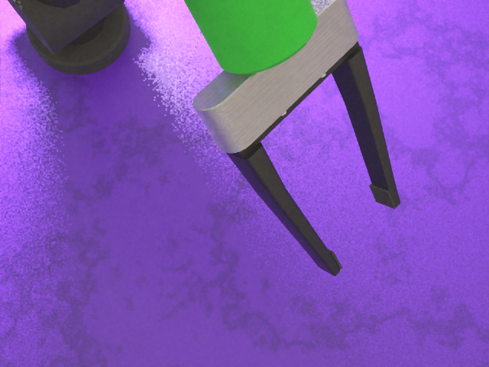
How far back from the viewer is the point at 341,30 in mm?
333

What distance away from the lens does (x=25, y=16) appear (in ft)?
2.319

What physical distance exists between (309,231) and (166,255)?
42.4cm

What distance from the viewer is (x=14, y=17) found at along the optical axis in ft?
2.785

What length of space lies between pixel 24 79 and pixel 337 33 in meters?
0.614

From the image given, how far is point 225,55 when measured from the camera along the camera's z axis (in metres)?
0.300

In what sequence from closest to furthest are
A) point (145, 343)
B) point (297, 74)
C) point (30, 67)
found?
point (297, 74), point (145, 343), point (30, 67)

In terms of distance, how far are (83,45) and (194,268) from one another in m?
0.336

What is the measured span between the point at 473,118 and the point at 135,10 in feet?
1.641

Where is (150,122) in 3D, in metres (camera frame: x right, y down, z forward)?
(-0.128, -0.083, 0.809)

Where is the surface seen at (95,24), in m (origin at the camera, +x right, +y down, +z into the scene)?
(-0.197, -0.211, 0.785)

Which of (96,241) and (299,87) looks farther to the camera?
(96,241)

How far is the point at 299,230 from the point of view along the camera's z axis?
1.193 feet

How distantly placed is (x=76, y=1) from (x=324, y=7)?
1.552 feet

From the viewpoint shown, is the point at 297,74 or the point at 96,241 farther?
the point at 96,241

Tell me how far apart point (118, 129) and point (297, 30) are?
0.552 meters

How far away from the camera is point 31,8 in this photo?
0.693 metres

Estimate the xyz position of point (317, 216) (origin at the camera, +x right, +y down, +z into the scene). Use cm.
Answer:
(9.6, 4.4, 77.7)

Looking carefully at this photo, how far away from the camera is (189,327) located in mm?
741

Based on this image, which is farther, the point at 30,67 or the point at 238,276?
the point at 30,67

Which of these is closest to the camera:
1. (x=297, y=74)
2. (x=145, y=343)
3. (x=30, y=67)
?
(x=297, y=74)

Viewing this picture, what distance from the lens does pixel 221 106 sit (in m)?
0.298

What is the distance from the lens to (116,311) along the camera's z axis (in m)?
0.745
